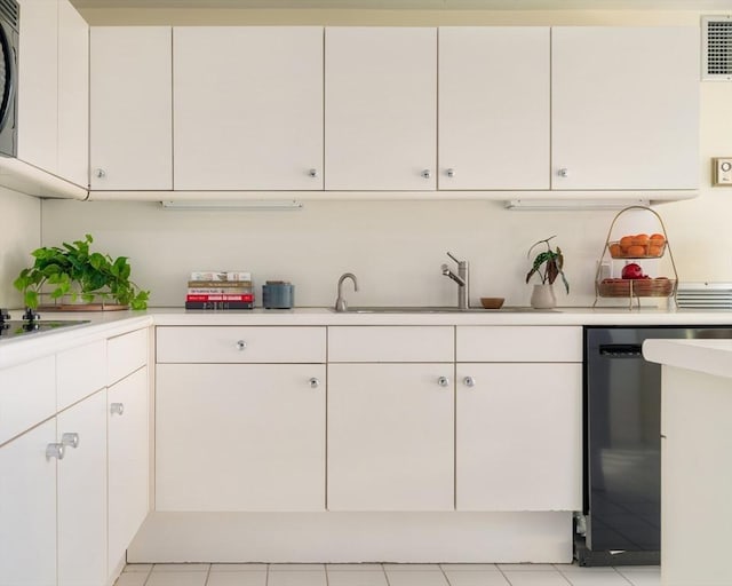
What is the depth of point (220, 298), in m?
2.656
